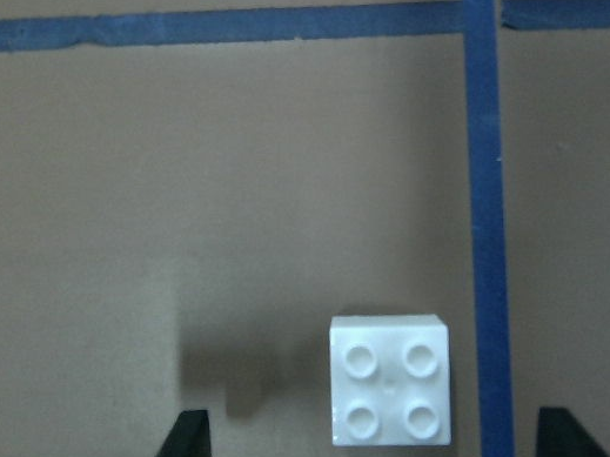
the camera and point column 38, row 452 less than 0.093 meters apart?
no

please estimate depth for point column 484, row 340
around 16.6 centimeters

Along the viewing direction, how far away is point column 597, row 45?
around 16.3 centimeters

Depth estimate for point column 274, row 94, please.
around 16.9 centimeters

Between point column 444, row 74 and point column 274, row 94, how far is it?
around 5.3 centimeters

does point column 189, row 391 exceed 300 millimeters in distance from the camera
no

